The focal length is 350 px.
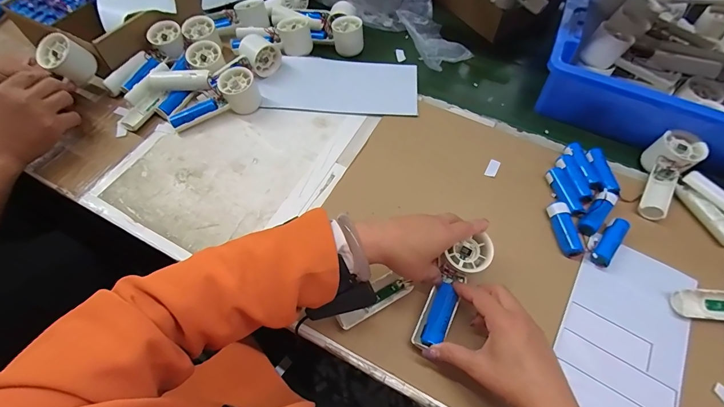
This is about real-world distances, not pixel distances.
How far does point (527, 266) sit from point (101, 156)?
66.5cm

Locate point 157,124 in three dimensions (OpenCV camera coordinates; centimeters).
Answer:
(-33.9, -13.1, 56.9)

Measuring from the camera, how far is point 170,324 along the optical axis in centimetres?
28.0

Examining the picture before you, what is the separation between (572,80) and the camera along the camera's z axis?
1.839ft

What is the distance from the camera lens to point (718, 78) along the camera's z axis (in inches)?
23.26

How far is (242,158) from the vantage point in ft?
1.774

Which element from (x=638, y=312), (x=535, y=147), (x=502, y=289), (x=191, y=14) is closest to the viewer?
(x=502, y=289)

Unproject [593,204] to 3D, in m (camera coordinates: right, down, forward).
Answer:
(0.323, 0.001, 0.495)

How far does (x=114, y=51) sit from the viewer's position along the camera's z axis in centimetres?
57.8

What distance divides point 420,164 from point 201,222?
0.336 meters

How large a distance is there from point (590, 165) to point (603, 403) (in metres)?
0.314

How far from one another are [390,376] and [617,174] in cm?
45.3

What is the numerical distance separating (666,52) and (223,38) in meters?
0.783

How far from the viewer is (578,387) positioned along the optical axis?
38.8 centimetres

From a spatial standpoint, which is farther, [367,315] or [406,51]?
[406,51]

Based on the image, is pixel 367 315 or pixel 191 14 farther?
pixel 191 14

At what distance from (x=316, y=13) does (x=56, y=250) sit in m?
0.660

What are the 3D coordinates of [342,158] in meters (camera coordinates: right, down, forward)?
(-0.032, -0.070, 0.545)

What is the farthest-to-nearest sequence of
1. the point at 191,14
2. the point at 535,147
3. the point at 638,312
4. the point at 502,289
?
the point at 191,14 > the point at 535,147 > the point at 638,312 > the point at 502,289

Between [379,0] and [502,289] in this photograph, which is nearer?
[502,289]

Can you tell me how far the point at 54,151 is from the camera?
0.514 metres

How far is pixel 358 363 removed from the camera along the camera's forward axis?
1.292ft

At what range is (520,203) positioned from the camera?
518mm
